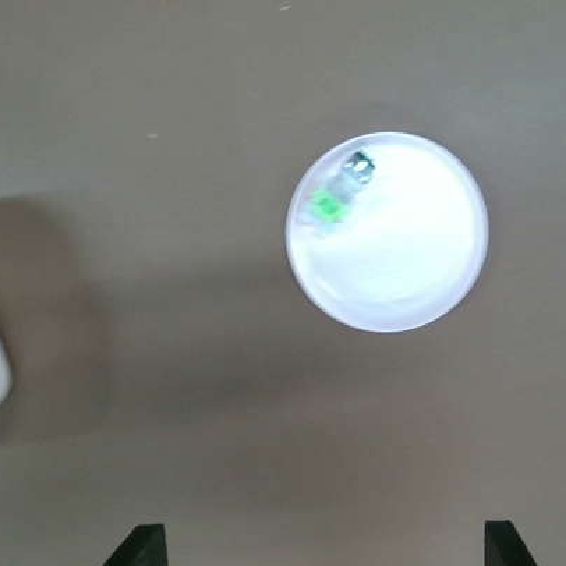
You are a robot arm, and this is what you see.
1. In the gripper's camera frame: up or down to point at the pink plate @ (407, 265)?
To point right at the pink plate @ (407, 265), the image-frame shift for the gripper is up.
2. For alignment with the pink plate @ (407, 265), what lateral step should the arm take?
Centering the tool tip on the pink plate @ (407, 265) calls for a sideways translation of 5.9 centimeters right.
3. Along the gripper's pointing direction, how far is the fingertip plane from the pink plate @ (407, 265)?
The fingertips would draw level with the pink plate @ (407, 265) after a forward move of 37.1 centimeters.
